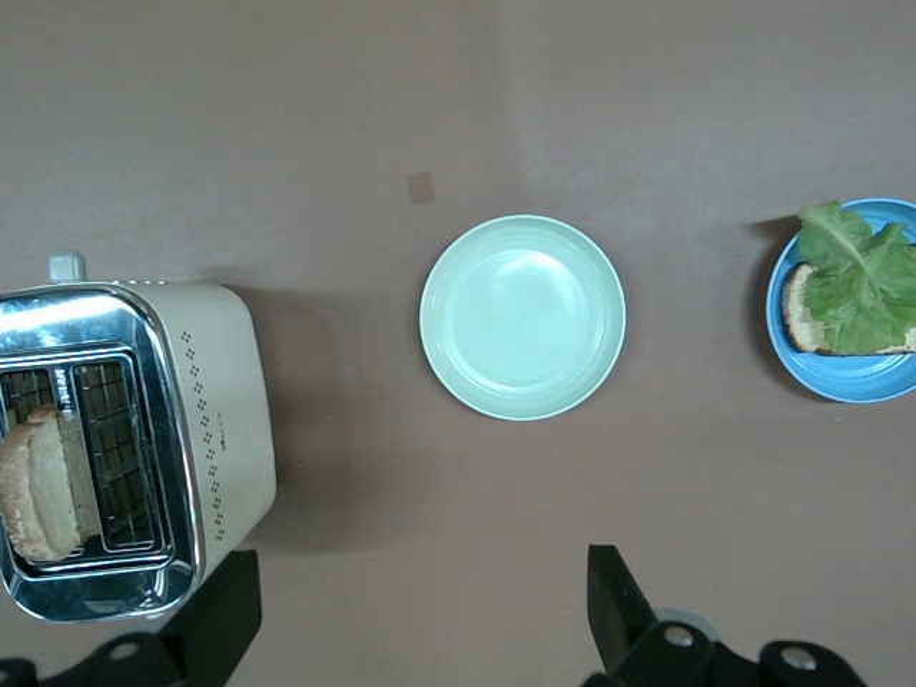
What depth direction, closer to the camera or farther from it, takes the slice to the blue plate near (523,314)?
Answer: farther
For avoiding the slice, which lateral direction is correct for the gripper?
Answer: right
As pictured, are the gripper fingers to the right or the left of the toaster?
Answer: right
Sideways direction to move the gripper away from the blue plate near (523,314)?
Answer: left
